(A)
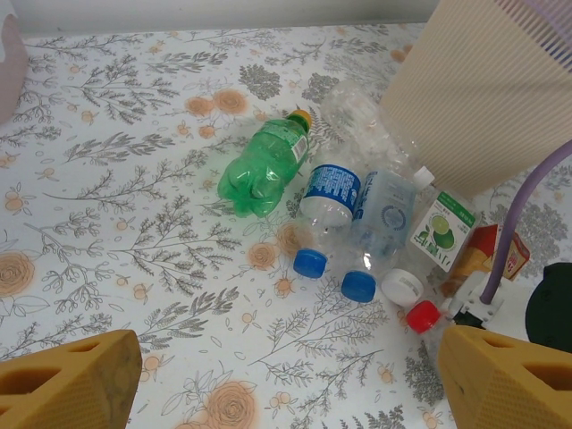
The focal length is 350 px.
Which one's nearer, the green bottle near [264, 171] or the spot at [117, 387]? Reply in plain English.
Looks like the spot at [117, 387].
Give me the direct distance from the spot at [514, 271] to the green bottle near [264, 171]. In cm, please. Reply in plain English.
My estimate is 28.9 cm.
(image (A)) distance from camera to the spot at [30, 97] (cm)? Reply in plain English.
Roughly 36.7 cm.
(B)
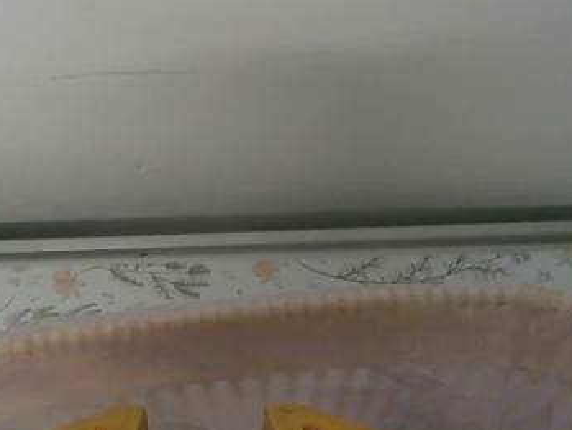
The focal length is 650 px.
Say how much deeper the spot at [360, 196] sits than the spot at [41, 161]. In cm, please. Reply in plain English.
Just about 6.7 cm.
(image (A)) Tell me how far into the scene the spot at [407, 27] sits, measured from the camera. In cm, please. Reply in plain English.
Approximately 63.0 cm.
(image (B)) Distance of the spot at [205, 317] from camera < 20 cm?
yes
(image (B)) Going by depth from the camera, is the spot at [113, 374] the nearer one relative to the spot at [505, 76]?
yes
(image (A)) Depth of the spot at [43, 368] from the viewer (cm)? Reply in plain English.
I'd say 7.1 cm.
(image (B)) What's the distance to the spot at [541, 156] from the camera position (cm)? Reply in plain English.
Around 46.6 cm.
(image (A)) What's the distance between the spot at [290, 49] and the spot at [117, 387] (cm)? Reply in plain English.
About 51.9 cm, straight-line.
